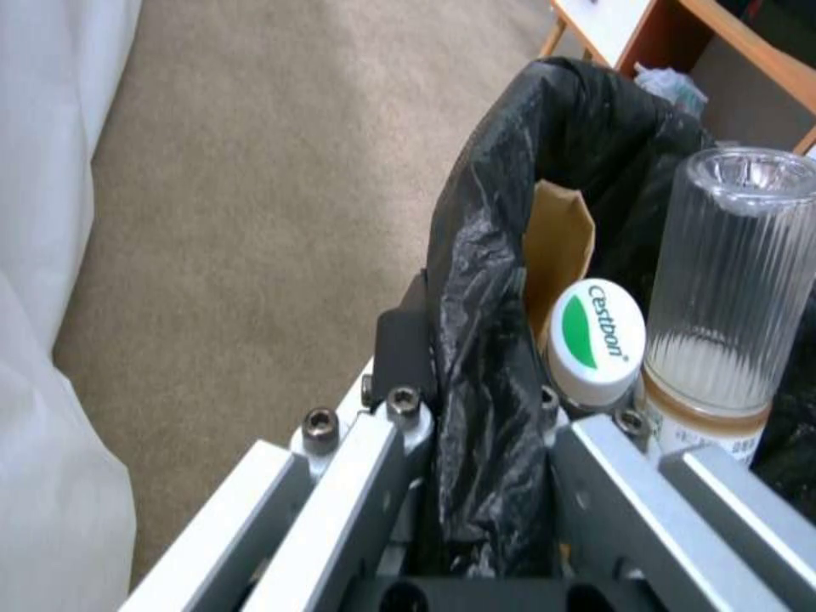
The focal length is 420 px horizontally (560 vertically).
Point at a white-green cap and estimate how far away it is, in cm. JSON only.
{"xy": [595, 339], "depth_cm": 12.8}
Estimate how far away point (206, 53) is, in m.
0.79
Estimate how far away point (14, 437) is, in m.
0.23
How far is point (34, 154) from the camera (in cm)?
38.4
